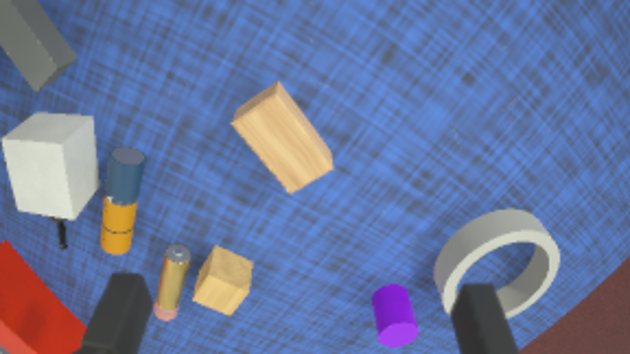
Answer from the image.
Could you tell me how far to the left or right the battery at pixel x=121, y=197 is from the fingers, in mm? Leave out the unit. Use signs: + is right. -104
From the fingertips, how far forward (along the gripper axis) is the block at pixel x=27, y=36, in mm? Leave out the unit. 98
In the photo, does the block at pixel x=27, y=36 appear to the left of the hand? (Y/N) Y.
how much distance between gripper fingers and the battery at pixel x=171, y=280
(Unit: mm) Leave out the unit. 167
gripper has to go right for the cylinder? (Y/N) Y.
